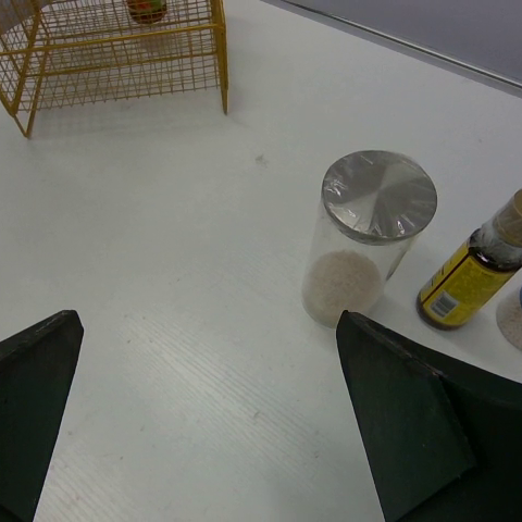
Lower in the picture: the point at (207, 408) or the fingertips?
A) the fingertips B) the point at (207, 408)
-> B
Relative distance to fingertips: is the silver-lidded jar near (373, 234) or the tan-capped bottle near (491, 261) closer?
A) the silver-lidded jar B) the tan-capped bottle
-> A
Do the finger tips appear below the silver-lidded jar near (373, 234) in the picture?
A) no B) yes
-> B
